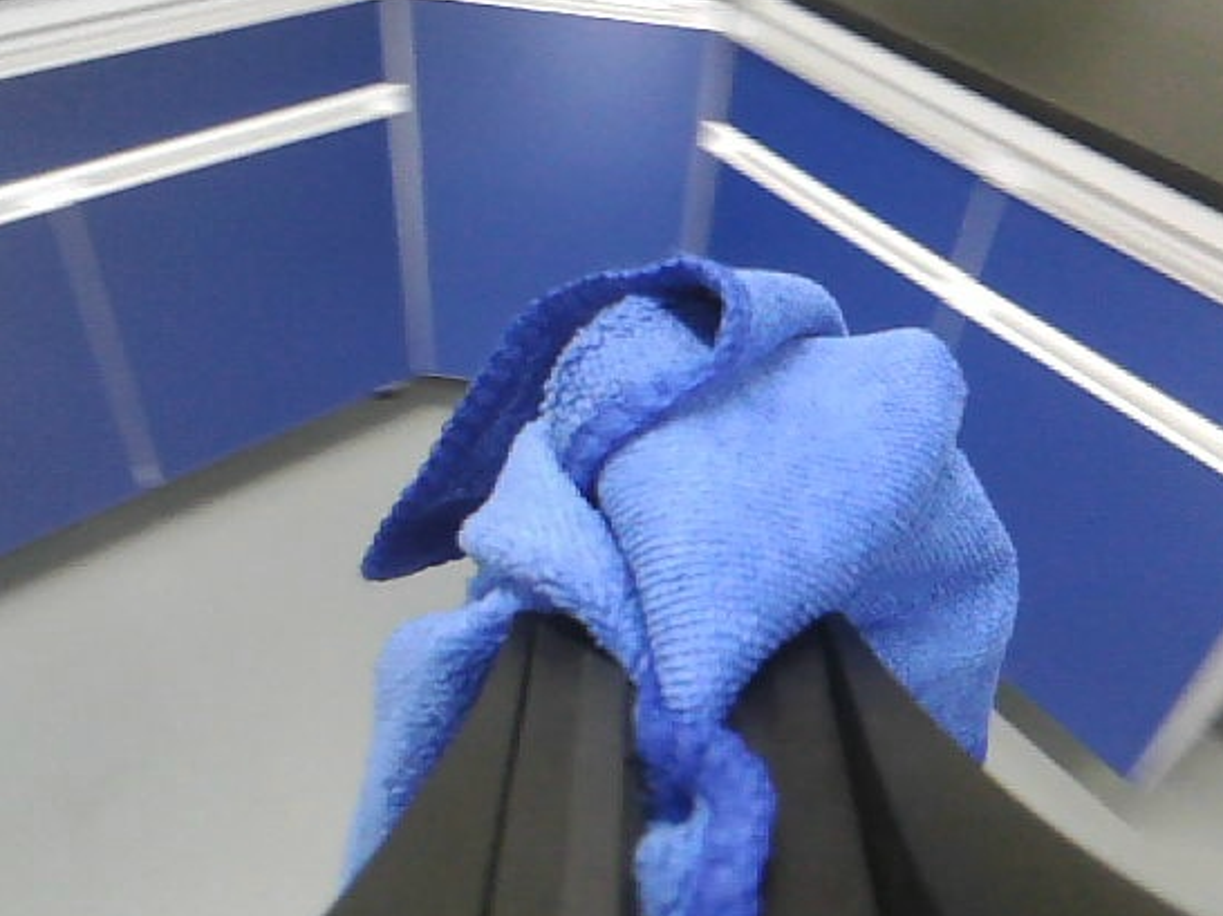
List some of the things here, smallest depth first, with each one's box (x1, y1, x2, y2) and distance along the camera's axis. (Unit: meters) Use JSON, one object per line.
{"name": "blue cabinet", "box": [728, 52, 977, 255], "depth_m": 1.147}
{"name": "blue cabinet", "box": [85, 123, 408, 477], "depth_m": 1.339}
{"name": "blue cabinet", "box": [706, 166, 939, 334], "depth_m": 1.349}
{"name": "blue cabinet", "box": [414, 2, 710, 376], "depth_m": 1.350}

